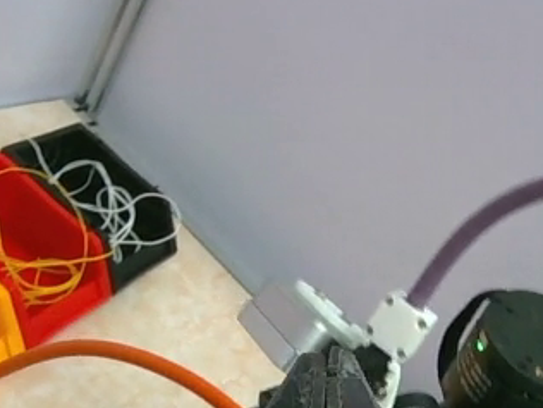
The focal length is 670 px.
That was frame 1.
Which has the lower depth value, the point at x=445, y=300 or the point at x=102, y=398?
the point at x=102, y=398

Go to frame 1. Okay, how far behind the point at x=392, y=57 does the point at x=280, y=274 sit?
16.0 cm

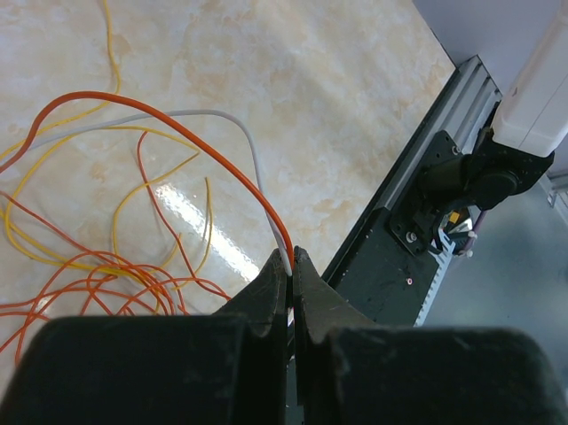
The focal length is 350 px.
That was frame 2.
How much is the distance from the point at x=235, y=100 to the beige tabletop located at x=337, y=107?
13.2 cm

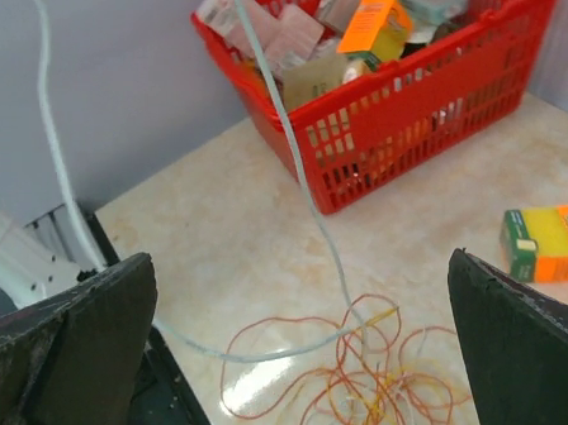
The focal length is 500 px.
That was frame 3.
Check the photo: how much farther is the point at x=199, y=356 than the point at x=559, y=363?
58.0 cm

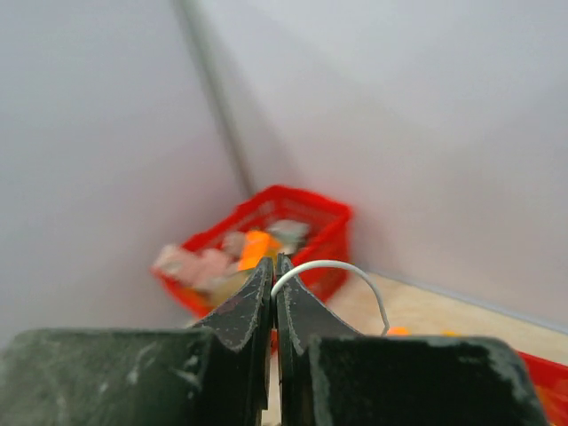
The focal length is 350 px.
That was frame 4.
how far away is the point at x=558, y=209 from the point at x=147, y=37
94.5 cm

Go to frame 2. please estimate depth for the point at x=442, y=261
45.4 cm

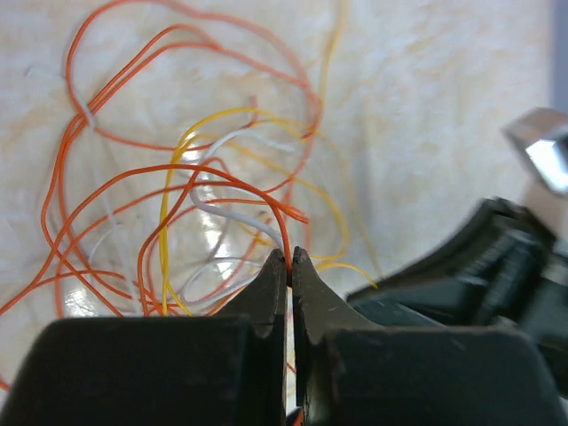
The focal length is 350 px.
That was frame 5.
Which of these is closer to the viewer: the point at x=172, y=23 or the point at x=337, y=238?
the point at x=172, y=23

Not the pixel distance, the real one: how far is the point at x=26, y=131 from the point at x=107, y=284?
8.7 cm

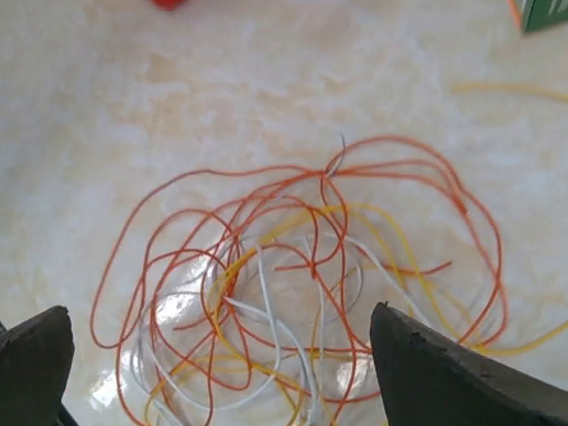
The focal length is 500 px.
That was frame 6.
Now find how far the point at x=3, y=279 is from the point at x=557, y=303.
39.6 cm

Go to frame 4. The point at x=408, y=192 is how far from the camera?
79.3 cm

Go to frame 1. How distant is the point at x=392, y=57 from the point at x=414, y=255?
23.2 cm

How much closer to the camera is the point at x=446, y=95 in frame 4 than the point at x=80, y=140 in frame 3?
21.6 cm

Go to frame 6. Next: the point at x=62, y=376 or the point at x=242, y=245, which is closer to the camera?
the point at x=62, y=376

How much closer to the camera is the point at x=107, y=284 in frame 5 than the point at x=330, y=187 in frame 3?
50.5 cm

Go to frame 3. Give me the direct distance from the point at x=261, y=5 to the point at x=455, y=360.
57.6 cm

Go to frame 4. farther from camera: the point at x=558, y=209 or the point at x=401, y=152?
the point at x=401, y=152

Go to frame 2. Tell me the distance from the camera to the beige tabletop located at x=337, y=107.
40.7 cm

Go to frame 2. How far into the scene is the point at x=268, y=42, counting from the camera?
37.0 cm

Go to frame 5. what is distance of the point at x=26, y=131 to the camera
16.3 cm

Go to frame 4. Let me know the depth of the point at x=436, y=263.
85.8 cm

